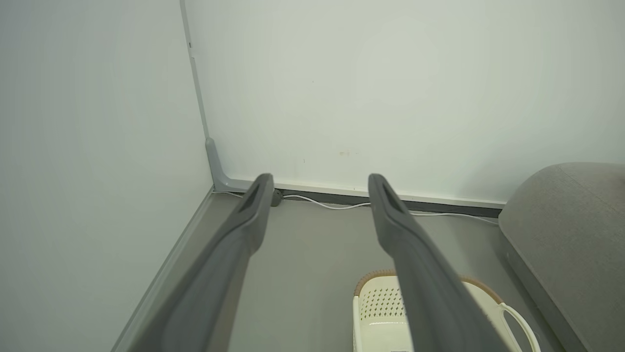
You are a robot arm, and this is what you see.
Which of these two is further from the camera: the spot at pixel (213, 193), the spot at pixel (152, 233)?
The spot at pixel (213, 193).
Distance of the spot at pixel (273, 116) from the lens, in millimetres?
Around 628 millimeters.
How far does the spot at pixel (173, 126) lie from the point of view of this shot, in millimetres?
Around 489 millimeters.
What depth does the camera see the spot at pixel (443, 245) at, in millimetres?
Around 665 millimeters.
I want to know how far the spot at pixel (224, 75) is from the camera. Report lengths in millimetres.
Around 571 millimeters.
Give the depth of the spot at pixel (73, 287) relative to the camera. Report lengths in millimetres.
Around 292 millimeters.
